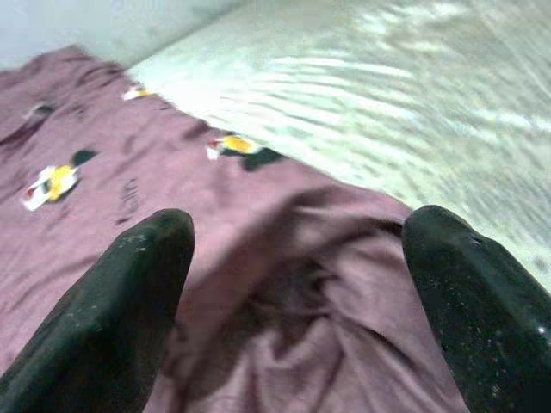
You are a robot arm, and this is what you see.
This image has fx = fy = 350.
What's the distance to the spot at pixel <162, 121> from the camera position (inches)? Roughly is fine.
22
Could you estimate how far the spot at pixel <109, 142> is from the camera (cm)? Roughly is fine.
59
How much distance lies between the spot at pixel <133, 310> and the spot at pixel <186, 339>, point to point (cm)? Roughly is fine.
15
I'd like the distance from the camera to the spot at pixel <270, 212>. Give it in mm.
289
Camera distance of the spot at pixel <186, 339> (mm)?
204
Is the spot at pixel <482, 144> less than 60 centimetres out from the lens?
Yes
